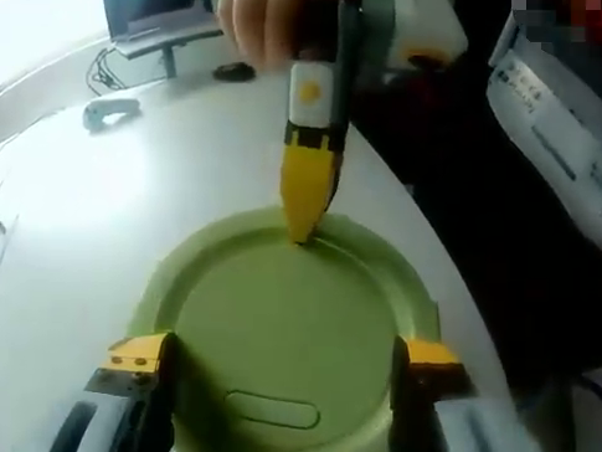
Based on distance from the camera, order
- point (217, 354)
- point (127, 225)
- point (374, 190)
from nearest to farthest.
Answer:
point (217, 354) → point (127, 225) → point (374, 190)

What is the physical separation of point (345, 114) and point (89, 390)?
0.162 metres

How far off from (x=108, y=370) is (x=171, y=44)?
2.083 feet

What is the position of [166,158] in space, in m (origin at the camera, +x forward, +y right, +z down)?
(0.319, -0.182, -0.095)

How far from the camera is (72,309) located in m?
0.169

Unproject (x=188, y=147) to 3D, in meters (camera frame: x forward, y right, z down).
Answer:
(0.338, -0.159, -0.114)

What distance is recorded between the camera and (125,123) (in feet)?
1.287

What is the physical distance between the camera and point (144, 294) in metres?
0.122

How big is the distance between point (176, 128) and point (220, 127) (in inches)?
2.97

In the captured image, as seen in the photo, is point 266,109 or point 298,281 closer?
point 298,281

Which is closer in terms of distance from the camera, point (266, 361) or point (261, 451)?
point (261, 451)

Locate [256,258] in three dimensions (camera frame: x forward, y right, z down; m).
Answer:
(0.150, -0.026, 0.019)

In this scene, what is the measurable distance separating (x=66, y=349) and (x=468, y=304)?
384 millimetres

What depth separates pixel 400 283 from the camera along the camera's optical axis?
14.3 centimetres

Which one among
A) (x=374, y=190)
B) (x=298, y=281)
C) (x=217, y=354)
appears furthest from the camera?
(x=374, y=190)

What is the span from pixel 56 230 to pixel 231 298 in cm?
28.5

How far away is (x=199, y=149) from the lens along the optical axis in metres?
0.335

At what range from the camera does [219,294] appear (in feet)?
0.440

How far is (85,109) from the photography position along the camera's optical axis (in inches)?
13.98

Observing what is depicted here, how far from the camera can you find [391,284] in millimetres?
144

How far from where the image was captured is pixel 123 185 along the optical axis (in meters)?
0.281

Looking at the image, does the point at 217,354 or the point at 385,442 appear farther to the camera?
the point at 217,354

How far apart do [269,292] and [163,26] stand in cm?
86.1
